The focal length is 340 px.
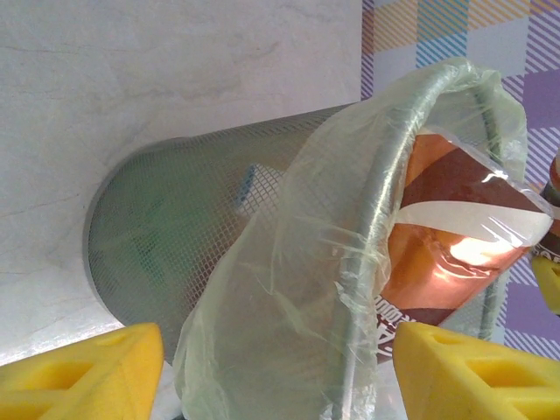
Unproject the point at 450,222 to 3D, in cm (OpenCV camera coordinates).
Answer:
(5.7, 0.4, 11.2)

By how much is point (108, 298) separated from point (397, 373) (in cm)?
26.1

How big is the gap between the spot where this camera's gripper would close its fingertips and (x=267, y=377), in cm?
3.0

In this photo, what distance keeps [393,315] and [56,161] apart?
290 mm

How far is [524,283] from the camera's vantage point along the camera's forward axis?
22.72 inches

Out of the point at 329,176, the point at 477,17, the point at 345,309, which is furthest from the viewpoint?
the point at 477,17

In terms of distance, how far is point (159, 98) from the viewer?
0.351 metres

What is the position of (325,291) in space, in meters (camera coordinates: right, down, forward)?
(0.015, 0.024, 0.103)

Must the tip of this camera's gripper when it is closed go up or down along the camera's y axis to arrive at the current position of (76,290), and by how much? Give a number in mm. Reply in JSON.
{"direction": "down", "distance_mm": 36}

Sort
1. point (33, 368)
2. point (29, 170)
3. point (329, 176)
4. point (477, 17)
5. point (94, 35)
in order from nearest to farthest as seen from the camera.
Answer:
point (33, 368), point (329, 176), point (29, 170), point (94, 35), point (477, 17)

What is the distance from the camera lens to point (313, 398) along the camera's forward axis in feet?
0.332

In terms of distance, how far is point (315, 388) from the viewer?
101 millimetres

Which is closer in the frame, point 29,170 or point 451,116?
point 451,116

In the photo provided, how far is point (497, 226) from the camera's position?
0.110 m

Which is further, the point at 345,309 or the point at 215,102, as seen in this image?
the point at 215,102

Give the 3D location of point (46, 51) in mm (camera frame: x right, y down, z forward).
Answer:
(-184, -129, 275)

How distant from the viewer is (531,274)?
0.569 m

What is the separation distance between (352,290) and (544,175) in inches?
24.32

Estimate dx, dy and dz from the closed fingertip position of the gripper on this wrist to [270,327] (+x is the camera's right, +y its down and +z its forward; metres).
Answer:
(-0.002, 0.004, 0.024)

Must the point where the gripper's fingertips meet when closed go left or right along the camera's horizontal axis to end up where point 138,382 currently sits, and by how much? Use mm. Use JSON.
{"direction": "left", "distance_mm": 32}

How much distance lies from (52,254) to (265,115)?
0.301 meters

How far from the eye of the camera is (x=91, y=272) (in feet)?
0.999

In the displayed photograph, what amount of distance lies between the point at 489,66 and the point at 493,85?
1.621 ft

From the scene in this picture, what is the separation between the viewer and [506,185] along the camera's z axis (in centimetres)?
10.9

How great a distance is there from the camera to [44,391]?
5.9 centimetres

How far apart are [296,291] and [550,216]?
8.8cm

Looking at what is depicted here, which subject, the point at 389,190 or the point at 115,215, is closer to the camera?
the point at 389,190
